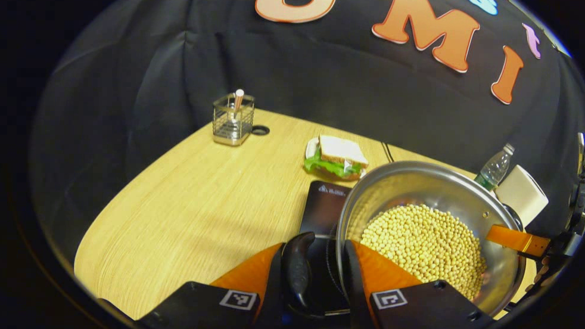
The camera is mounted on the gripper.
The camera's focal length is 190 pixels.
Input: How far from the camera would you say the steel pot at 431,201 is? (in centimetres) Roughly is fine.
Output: About 23 cm.
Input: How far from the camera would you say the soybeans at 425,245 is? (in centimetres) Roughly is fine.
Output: About 18 cm.
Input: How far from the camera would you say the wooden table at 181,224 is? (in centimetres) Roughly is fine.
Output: About 24 cm.
